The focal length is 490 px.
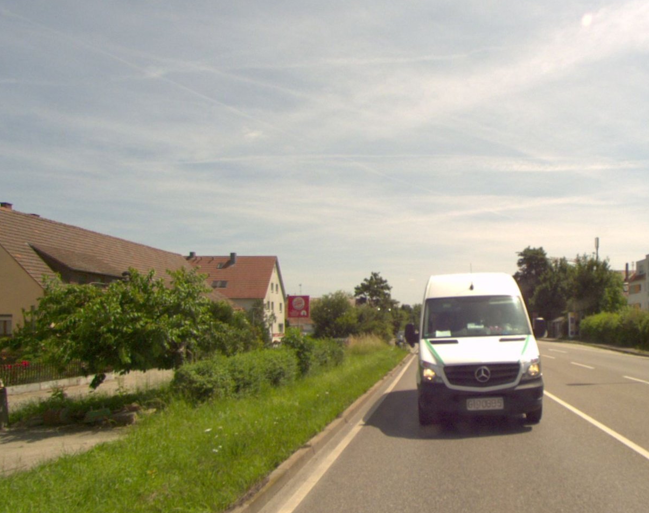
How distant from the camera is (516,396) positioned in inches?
259

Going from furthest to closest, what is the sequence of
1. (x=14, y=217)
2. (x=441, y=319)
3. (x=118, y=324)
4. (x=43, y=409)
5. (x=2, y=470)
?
(x=14, y=217) > (x=43, y=409) > (x=118, y=324) > (x=2, y=470) > (x=441, y=319)

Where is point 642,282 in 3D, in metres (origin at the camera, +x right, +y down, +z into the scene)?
(46.17, 3.06, 62.83)

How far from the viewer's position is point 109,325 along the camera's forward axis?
11903 mm

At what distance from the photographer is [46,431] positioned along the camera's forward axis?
505 inches

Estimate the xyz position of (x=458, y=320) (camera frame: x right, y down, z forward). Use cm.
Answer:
(262, 122, 916)

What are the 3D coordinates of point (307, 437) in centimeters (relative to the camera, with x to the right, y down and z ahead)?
(-18, 246, 666)

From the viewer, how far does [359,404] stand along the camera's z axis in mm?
9860

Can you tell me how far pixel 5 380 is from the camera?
20.6 m

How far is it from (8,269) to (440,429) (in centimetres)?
3458

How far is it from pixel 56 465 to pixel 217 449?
3473 mm

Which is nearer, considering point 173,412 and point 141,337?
point 173,412

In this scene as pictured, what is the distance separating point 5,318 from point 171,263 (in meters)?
20.8

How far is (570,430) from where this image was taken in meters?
6.68

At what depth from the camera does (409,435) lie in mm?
7302

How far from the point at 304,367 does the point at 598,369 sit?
1055 centimetres

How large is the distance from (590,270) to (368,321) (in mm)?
26914

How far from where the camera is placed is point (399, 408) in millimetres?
9826

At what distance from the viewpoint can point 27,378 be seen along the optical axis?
70.5 ft

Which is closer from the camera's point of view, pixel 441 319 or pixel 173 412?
pixel 441 319

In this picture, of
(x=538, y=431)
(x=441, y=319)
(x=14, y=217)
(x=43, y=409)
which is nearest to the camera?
(x=538, y=431)

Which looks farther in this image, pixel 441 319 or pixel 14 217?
pixel 14 217

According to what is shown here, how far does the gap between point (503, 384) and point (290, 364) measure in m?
11.3
